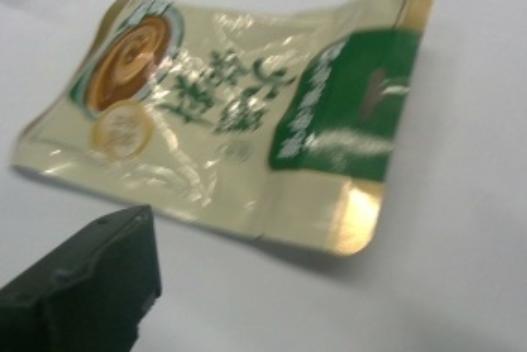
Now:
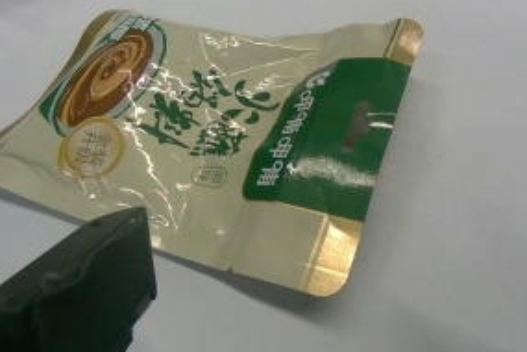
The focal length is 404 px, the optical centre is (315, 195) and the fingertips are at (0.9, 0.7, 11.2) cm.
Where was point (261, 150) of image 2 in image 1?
[282, 123]
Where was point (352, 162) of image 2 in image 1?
[369, 128]
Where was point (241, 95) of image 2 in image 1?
[260, 72]
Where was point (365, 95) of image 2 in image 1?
[378, 65]
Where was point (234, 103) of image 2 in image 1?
[253, 79]
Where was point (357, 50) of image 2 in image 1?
[369, 21]
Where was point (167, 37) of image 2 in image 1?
[184, 20]
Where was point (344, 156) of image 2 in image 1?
[361, 124]
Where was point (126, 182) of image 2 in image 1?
[158, 160]
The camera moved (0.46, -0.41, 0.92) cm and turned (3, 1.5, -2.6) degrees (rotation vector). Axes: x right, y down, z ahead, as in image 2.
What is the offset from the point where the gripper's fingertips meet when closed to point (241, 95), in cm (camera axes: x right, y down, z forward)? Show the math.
Match in image 1: (260, 72)
Lens distortion: small, but the parallax is too slight for a reliable depth
Depth by eye ≈ 18.5 cm
Right of the camera = (x - centre x) × depth / focal length = (241 - 315) × 18.5 / 404 = -3.4 cm
Down from the camera = (y - centre y) × depth / focal length = (95 - 195) × 18.5 / 404 = -4.6 cm
Offset = (right, down, depth) - fingertips = (-3.4, -4.6, 18.5) - (0.9, 0.7, 11.2) = (-4.3, -5.3, 7.3) cm
Would closing now pinch that exact spot? no
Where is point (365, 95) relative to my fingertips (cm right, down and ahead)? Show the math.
Match in image 1: (378, 65)
Lens distortion: small
Without the rotation = (378, 65) rotated by (-3, -1.5, 2.6) degrees = (372, 91)
Disparity in x = 372 - 365 = 7 px, too small to triangulate
Depth by eye ≈ 15.5 cm
Right of the camera = (x - centre x) × depth / focal length = (365 - 315) × 15.5 / 404 = 1.9 cm
Down from the camera = (y - centre y) × depth / focal length = (95 - 195) × 15.5 / 404 = -3.8 cm
Offset = (right, down, depth) - fingertips = (1.9, -3.8, 15.5) - (0.9, 0.7, 11.2) = (1.0, -4.5, 4.3) cm
Would closing now pinch that exact spot? no
